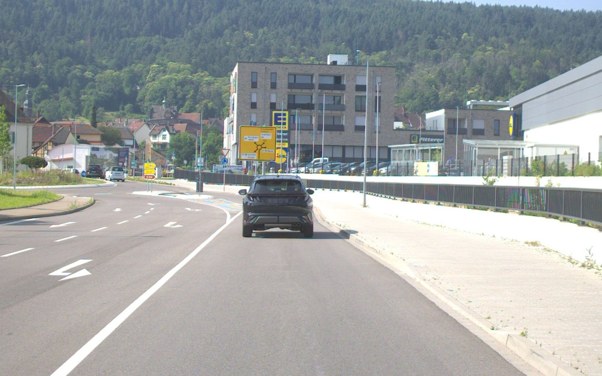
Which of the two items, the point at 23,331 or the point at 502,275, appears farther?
the point at 502,275

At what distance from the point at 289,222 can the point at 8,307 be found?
56.0 feet

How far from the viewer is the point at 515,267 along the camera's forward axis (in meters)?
21.3

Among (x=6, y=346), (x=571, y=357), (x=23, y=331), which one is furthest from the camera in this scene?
(x=23, y=331)

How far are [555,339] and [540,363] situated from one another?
1506 millimetres

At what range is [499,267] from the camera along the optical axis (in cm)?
2126

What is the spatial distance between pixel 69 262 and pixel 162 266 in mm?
2090

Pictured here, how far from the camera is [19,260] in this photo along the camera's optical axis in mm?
23828

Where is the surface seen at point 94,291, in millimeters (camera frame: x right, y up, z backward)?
(-2832, -1416, -17034)

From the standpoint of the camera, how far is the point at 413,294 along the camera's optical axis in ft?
56.7

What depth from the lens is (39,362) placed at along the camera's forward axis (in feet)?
34.1

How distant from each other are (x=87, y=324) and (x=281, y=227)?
18660 mm

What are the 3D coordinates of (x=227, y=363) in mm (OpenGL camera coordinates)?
(-614, -1465, -10411)

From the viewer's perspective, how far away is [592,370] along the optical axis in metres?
9.68

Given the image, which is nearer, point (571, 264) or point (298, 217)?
point (571, 264)

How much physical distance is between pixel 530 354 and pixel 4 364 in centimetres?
443

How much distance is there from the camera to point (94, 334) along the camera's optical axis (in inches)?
482

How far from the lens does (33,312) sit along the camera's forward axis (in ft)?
47.3

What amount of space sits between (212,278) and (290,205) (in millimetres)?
11895

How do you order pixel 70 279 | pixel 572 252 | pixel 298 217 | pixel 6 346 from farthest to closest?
pixel 298 217 → pixel 572 252 → pixel 70 279 → pixel 6 346

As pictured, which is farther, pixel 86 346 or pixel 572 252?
pixel 572 252

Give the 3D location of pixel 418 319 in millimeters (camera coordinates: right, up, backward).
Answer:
(1319, -1471, -13980)

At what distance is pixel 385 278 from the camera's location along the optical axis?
65.5 feet
